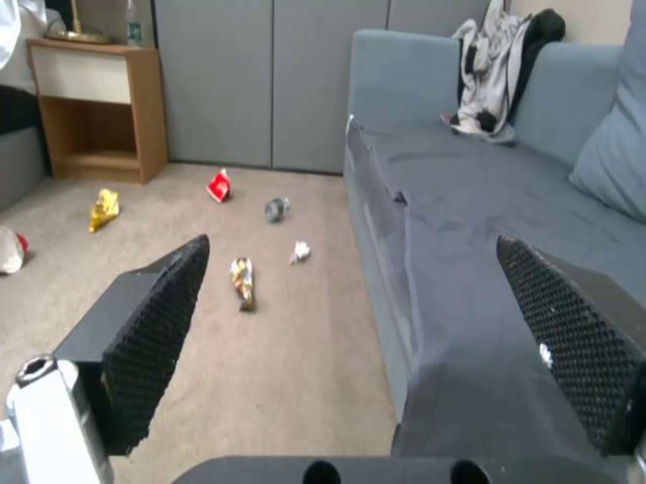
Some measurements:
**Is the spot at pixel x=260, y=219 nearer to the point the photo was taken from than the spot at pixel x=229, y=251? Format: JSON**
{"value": false}

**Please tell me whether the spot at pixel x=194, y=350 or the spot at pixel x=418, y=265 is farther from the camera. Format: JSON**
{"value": "spot at pixel x=194, y=350"}

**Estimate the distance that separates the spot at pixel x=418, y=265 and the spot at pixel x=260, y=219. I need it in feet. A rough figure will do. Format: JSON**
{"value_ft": 3}

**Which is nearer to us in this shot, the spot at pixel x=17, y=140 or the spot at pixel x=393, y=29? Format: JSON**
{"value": "spot at pixel x=17, y=140"}

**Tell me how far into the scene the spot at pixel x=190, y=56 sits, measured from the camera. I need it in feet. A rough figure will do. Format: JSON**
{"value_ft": 5}

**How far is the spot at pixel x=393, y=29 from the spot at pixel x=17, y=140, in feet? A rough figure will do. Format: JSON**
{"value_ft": 5}

